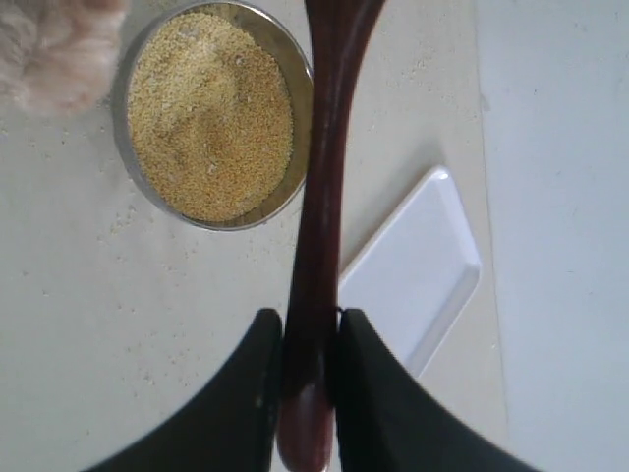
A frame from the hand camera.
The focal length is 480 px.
Prompt: So how far is the point at <406, 309> from the point at <342, 135>, in cm? Number only.
Response: 46.8

Prompt: For this photo, is the point at <406, 309> or the point at <342, 135> closer to the camera?
Response: point at <342, 135>

Prompt: Depth to the point at <238, 368>, please. Report lengths in cm. Number only.
Response: 8.8

